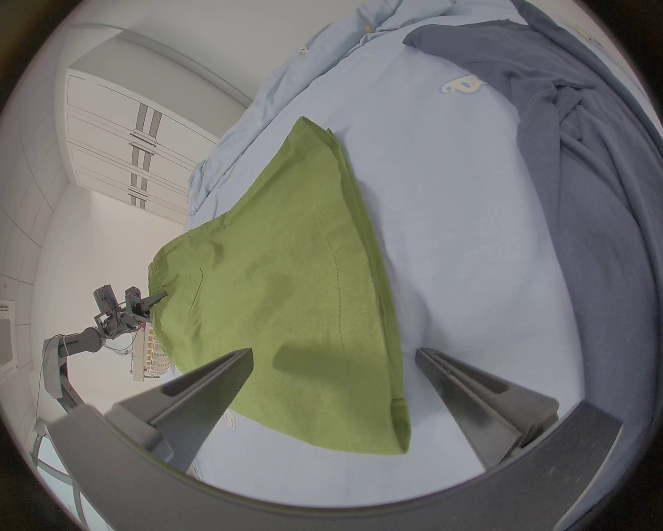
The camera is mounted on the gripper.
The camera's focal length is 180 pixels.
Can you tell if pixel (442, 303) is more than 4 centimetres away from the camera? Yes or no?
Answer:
yes
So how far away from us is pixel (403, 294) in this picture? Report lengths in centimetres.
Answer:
8.7
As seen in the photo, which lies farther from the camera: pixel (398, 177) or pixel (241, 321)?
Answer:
pixel (241, 321)
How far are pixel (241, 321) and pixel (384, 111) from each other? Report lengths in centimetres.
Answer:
22.8
